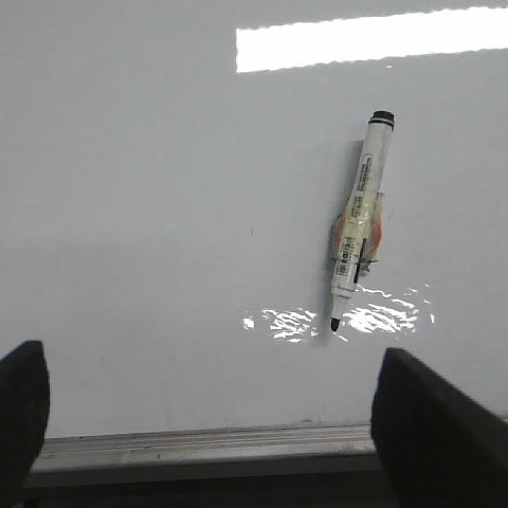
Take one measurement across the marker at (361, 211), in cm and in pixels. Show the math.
Real span ≈ 11.4 cm
Opposite edges: (350, 298), (374, 113)
Span in pixels = √((374 − 350)² + (298 − 113)²) = 187 px
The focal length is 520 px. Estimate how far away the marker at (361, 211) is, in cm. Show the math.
Depth = focal length × real span ÷ span in pixels = 520 × 11.4 ÷ 187 = 31.7 cm
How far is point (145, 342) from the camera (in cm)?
33.1
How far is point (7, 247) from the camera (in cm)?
33.5
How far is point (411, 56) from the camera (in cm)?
34.9
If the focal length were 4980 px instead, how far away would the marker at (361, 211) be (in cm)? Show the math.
Depth = focal length × real span ÷ span in pixels = 4980 × 11.4 ÷ 187 = 303.6 cm
